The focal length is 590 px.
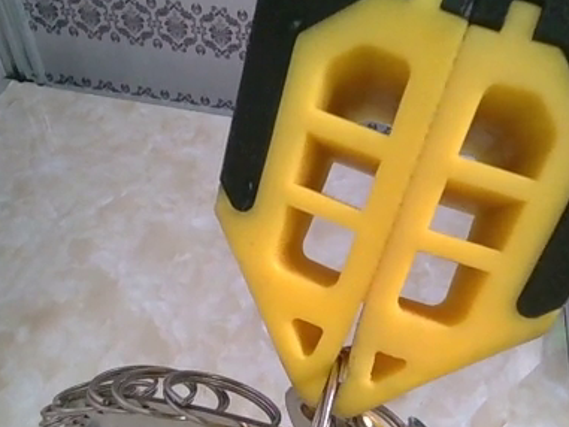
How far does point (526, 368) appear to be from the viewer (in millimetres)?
506

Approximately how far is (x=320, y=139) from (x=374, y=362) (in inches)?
1.43

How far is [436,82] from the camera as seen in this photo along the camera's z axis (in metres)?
0.073

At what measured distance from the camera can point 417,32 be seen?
0.071 metres

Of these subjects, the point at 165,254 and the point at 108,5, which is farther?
the point at 108,5

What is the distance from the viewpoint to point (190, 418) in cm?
11.5

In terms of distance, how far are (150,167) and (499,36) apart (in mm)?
650

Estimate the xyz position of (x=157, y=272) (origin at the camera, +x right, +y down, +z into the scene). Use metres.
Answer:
(-0.124, 0.059, 0.584)

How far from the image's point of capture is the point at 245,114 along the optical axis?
0.267 feet

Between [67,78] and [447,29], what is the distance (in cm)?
89.3

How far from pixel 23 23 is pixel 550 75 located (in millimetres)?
880

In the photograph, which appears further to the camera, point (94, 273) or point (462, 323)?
point (94, 273)

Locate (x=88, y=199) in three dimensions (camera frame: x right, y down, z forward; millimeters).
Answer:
(-212, -15, 655)

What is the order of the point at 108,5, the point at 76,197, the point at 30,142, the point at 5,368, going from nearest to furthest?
1. the point at 5,368
2. the point at 76,197
3. the point at 30,142
4. the point at 108,5

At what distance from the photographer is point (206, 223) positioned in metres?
0.631

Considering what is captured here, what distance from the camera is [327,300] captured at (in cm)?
8.7

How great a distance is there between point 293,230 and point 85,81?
86.0cm

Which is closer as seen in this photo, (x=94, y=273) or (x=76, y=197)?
(x=94, y=273)

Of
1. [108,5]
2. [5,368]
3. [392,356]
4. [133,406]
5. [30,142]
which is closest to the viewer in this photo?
[392,356]

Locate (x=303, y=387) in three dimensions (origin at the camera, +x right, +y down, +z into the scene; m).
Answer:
(0.003, 0.028, 0.094)

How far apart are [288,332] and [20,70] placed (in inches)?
34.84

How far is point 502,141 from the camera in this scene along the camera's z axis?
8.3 centimetres

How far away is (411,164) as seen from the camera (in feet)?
0.251
